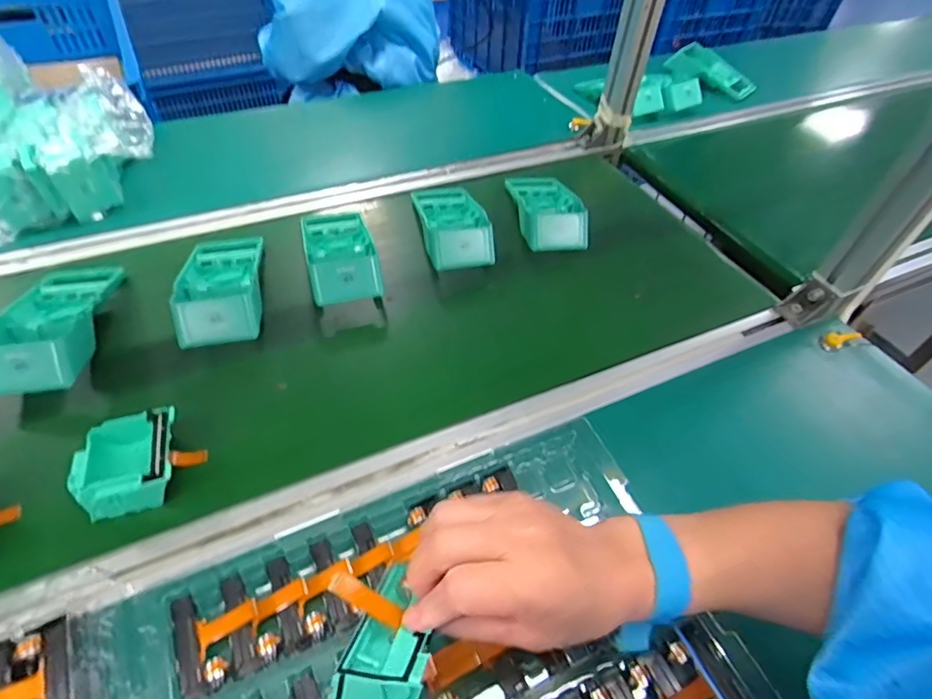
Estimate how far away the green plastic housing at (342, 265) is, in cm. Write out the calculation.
Edges: (334, 213), (349, 302)
Physical span: about 11.1 cm
Apparent span = sqrt((349 - 334)^2 + (302 - 213)^2) = 90 px
Focal length: about 510 px
Depth = focal length * physical span / apparent span = 510 * 11.1 / 90 = 62.9 cm
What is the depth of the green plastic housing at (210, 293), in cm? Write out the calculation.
Edges: (216, 241), (216, 345)
Physical span: about 11.9 cm
Apparent span = 345 - 241 = 104 px
Depth = focal length * physical span / apparent span = 510 * 11.9 / 104 = 58.4 cm
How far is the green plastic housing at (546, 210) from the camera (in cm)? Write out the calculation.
Edges: (505, 180), (587, 247)
Physical span: about 15.3 cm
Apparent span = sqrt((587 - 505)^2 + (247 - 180)^2) = 106 px
Depth = focal length * physical span / apparent span = 510 * 15.3 / 106 = 73.6 cm
